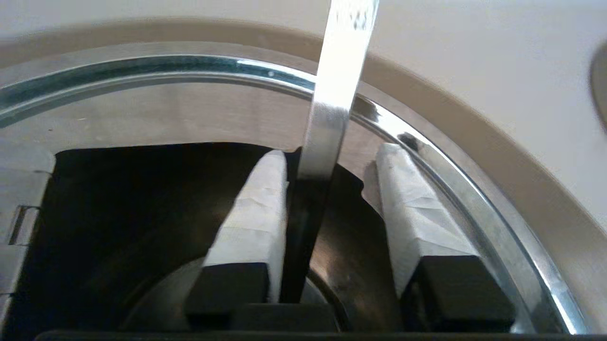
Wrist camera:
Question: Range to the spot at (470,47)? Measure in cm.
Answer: 20.7 centimetres

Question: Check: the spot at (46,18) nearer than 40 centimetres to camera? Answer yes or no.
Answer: yes

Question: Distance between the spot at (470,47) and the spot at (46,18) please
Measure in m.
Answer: 0.260 metres

